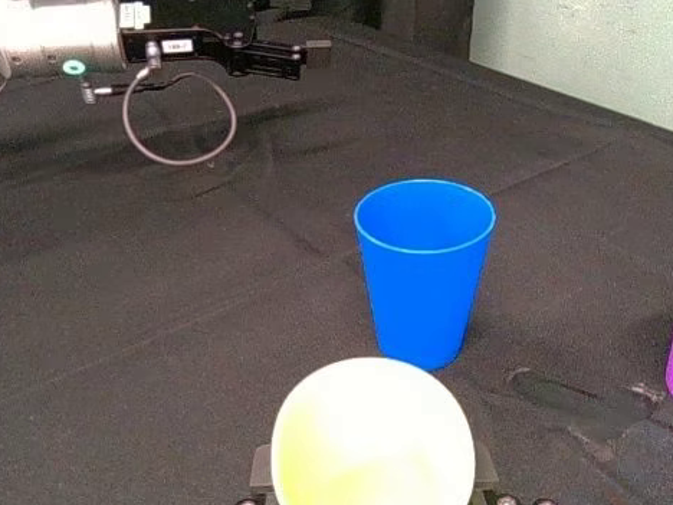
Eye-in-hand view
From where the picture was taken, point column 524, row 423 is about 10.2 inches away.
The little white label located at column 173, row 49 is at a depth of 16.5 inches.
Measured from the camera, the farther of point column 62, row 169 and point column 304, row 347 is point column 62, row 169.
The z-distance from the camera to point column 583, row 422 is 10.1 inches.
Along the camera's viewing axis, point column 463, row 210 is 11.0 inches out.
The distance from point column 617, row 453 to point column 62, row 169 is 19.3 inches.
Point column 617, row 453 has a depth from the camera of 9.5 inches.
Along the camera's viewing axis, point column 545, row 328 is 12.2 inches out.
